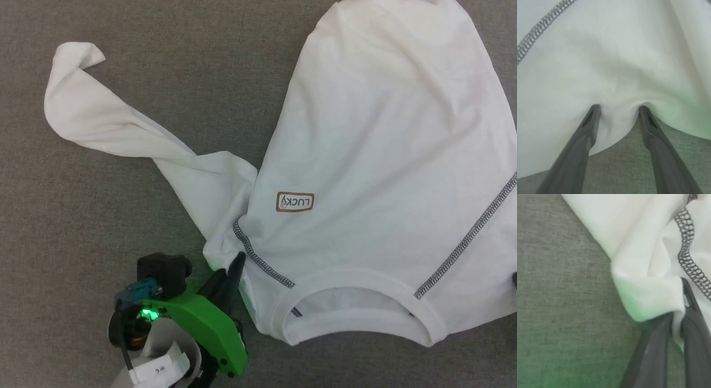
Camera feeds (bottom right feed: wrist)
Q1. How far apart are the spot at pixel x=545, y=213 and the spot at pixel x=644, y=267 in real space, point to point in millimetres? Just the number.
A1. 51

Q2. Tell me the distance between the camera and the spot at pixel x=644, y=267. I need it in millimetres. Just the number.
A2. 86

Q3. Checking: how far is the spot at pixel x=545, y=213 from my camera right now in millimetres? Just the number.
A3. 90

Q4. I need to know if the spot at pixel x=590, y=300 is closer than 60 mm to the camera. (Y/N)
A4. N

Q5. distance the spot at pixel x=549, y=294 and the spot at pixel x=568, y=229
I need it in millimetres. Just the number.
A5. 30

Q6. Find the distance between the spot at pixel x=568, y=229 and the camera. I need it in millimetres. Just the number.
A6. 90

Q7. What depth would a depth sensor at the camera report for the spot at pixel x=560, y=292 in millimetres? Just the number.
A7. 87

